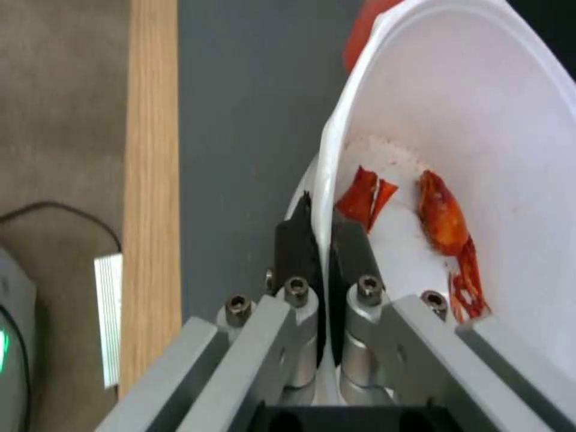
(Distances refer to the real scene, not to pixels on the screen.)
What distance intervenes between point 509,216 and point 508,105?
6.1cm

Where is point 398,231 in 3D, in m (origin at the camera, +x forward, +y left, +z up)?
(0.207, -0.078, -0.009)

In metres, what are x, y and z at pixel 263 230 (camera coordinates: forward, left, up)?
(0.213, 0.018, -0.008)

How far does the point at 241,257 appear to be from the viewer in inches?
7.95

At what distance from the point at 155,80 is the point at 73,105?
92.7 centimetres

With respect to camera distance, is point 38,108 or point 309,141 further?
point 38,108

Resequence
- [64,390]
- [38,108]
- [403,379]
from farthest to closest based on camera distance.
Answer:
[38,108], [64,390], [403,379]

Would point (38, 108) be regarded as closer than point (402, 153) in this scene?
No

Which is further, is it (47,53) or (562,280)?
(47,53)

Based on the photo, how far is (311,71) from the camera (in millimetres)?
268

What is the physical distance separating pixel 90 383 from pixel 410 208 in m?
0.87

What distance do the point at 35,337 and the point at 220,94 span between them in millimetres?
840

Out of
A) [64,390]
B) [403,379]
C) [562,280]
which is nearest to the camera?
[403,379]

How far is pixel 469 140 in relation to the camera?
199 millimetres

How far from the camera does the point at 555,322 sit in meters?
0.19

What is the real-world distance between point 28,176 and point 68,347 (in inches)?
15.40

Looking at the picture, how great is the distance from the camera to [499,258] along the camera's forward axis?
0.693 feet

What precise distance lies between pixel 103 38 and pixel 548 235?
1235 mm

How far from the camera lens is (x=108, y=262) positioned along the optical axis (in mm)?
824

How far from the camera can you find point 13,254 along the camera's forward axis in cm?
77.2

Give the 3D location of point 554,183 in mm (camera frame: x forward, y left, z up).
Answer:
(183, -170, 15)

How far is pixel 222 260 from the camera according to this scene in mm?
197

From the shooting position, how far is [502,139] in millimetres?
190
